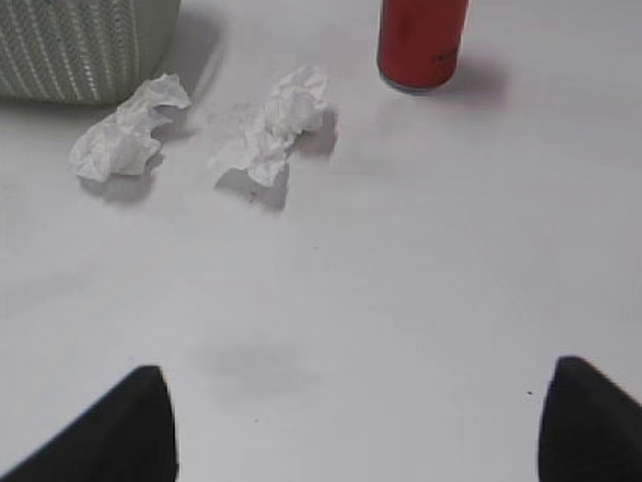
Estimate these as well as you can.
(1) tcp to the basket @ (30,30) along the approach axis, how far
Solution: Around 331 millimeters.
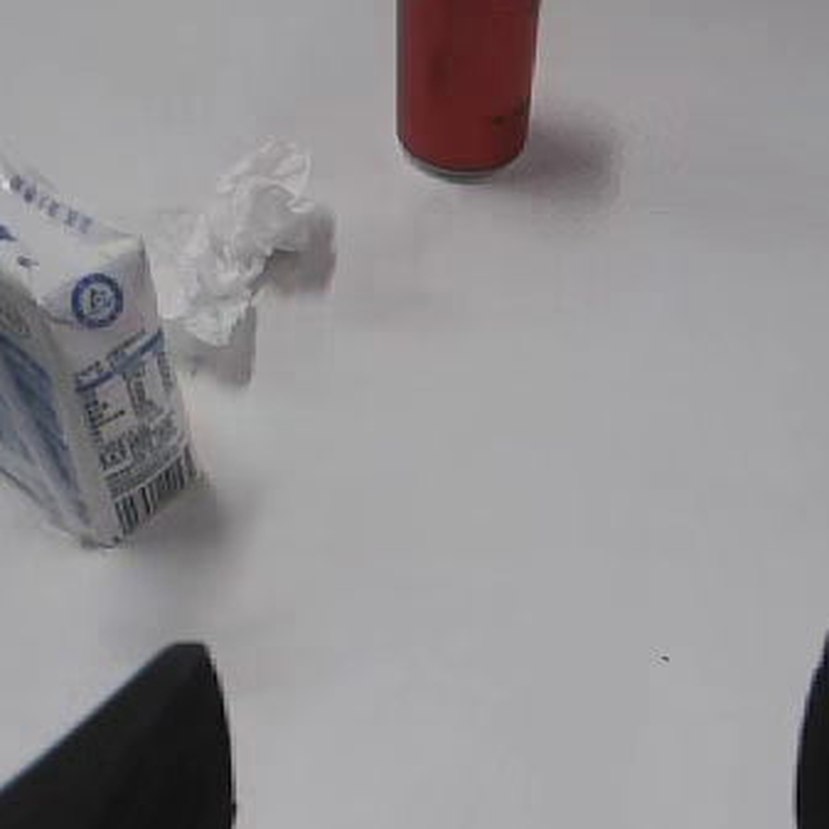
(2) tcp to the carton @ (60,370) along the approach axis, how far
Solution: Around 197 millimeters.
